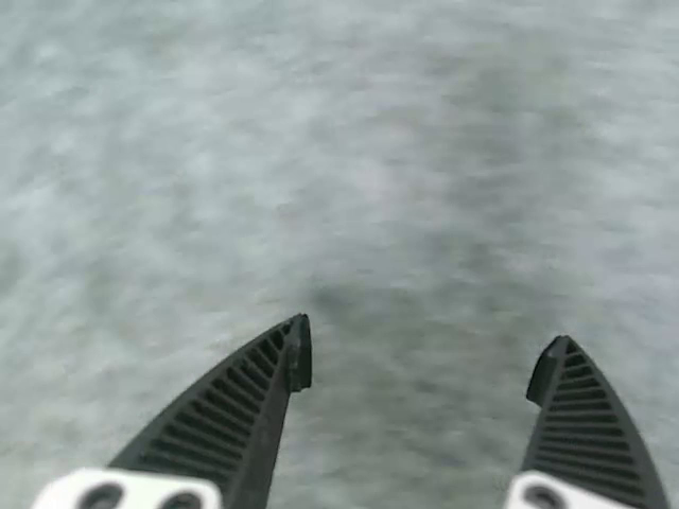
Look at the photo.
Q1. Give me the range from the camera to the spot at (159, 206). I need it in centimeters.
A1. Roughly 14.1 cm.

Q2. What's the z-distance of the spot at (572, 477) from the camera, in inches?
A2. 3.1 in from the camera.

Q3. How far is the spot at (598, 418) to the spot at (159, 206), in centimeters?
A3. My estimate is 12.4 cm.

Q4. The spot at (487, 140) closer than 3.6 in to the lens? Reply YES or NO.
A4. NO

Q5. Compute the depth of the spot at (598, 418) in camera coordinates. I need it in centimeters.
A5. 9.3 cm, roughly.

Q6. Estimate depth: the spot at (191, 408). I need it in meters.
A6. About 0.091 m from the camera.

